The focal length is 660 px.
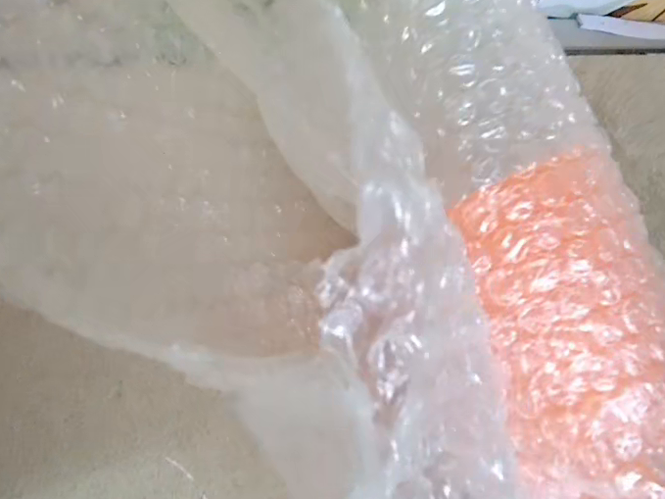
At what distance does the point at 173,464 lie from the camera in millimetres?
189

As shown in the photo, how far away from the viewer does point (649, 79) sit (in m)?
0.400

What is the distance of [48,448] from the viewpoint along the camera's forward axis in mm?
176

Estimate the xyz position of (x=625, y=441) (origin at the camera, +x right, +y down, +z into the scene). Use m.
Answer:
(0.079, 0.049, 0.177)

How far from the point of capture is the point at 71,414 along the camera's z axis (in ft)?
0.596

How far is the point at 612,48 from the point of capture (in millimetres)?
411

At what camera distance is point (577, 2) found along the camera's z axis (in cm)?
41.1

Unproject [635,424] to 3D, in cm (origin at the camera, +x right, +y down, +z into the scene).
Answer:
(8.3, 4.5, 17.8)

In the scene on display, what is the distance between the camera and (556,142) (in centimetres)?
19.5

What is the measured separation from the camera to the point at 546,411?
17.2 centimetres

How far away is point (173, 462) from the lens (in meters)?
0.189
